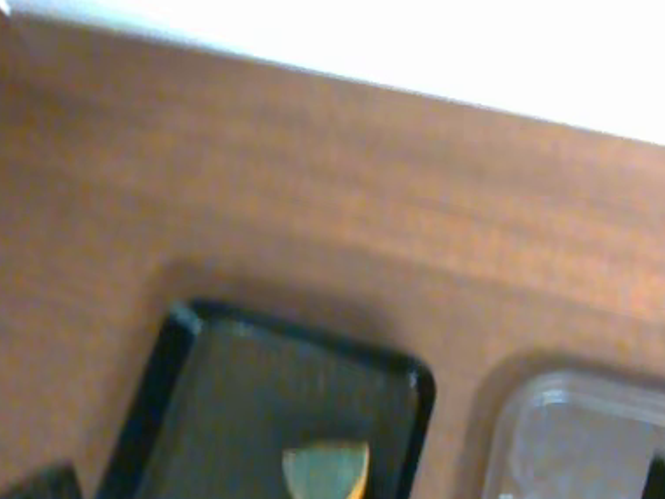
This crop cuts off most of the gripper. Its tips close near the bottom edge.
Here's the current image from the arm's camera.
The remaining forward travel before the fingers are even with the black tray at 226,412 is 25 cm.
I need to move sideways to line up with the black tray at 226,412, and the move is 10 cm left.
